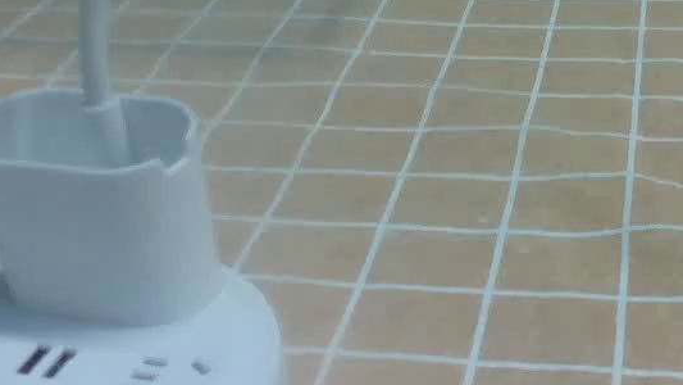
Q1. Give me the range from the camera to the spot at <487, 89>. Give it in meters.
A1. 0.568 meters.

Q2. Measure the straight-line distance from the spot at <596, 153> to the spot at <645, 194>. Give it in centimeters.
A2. 3.9 centimeters.

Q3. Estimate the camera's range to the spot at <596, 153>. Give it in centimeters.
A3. 50.2 centimeters.

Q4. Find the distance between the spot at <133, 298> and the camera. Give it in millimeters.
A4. 371 millimeters.

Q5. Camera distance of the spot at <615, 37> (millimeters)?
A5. 606 millimeters.

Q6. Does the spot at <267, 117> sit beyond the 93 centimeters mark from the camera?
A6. No.

